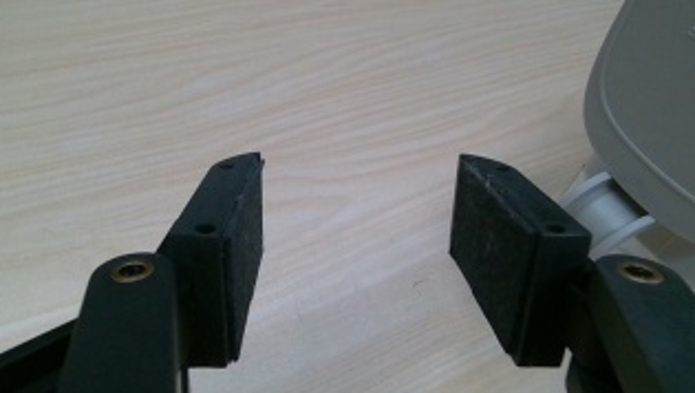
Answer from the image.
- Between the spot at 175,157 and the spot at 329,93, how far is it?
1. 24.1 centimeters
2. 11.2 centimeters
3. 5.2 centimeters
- 2
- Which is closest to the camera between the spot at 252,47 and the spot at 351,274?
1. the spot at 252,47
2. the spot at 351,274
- 2
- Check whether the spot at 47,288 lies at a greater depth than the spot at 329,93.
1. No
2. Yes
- 1
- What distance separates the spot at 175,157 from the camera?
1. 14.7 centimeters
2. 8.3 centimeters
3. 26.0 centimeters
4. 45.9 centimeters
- 3
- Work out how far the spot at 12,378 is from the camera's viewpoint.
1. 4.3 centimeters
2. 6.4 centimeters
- 2
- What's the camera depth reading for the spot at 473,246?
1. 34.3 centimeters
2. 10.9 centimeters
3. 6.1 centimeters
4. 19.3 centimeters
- 2
